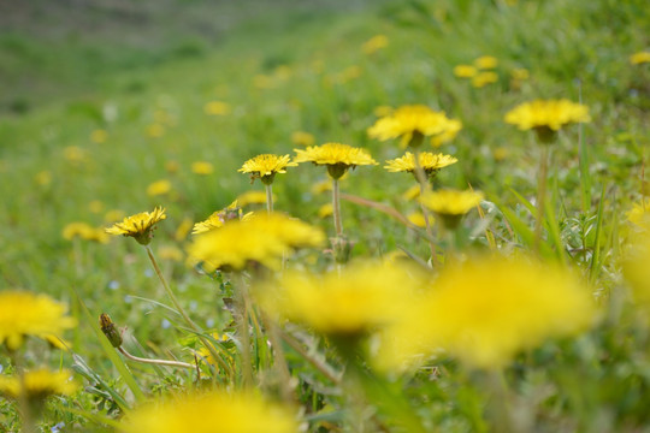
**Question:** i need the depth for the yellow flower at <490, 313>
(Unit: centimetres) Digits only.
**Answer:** 12.9

